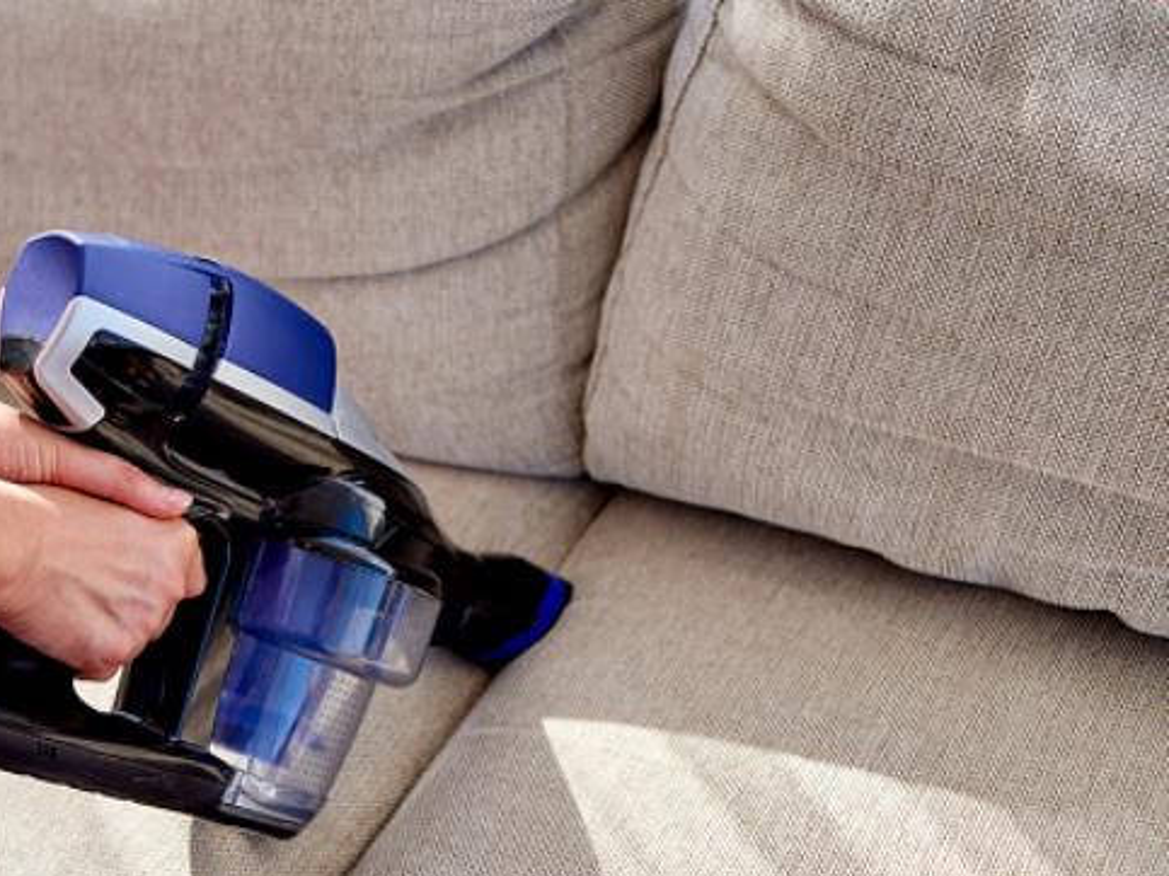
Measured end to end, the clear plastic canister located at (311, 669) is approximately one hundred thirty-six millimetres.
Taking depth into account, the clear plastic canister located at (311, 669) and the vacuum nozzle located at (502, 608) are one hundred thirty-four millimetres apart.
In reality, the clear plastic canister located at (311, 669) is eighty-five millimetres wide.
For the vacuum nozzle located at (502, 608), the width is seventy-two millimetres.
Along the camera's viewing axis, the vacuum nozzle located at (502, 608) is one thousand two hundred fifty-one millimetres out.
